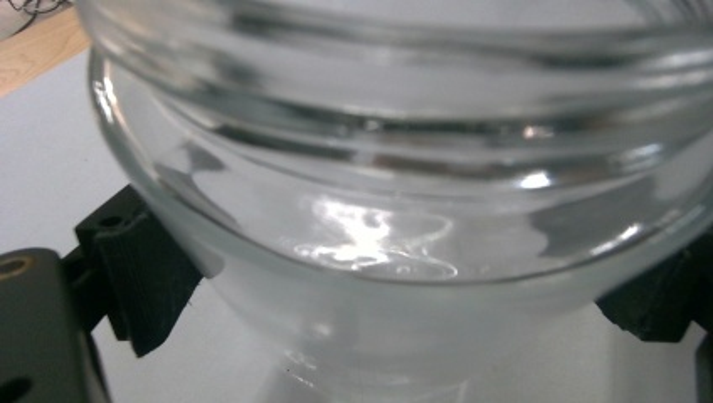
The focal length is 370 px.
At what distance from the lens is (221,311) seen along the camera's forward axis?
17.2 cm

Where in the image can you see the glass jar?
(370, 220)

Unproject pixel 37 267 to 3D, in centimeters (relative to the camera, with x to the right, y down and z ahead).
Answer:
(-5.7, 1.2, 6.4)

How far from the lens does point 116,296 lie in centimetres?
6.7

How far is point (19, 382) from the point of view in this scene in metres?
0.045

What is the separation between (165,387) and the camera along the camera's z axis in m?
0.152

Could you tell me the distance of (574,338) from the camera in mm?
153

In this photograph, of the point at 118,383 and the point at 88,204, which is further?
the point at 88,204

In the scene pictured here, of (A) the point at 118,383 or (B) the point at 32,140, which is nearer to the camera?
(A) the point at 118,383

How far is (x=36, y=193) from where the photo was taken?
203 mm

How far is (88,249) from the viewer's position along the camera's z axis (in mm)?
67

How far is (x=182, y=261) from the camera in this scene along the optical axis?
8.0 cm

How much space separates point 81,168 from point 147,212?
0.626ft

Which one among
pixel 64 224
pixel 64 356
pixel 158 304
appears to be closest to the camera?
pixel 64 356

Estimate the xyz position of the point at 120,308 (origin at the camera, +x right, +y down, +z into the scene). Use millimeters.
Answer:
(-44, 20, 68)

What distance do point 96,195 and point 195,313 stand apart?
0.318 feet

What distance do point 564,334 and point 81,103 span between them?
0.316 m

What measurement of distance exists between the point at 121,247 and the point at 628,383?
0.591 feet
